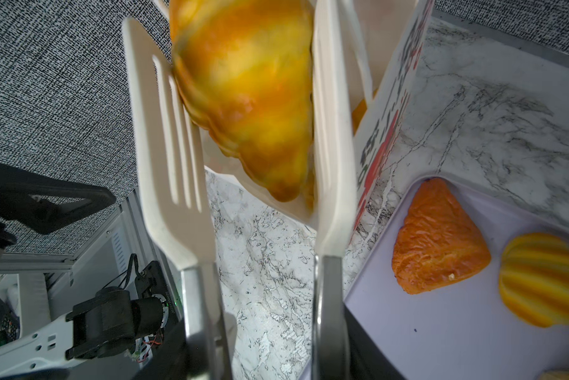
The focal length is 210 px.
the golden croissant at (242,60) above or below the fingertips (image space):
above
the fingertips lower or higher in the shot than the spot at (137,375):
higher
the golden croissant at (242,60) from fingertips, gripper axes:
9 mm to the left, 90 mm up, 27 mm forward
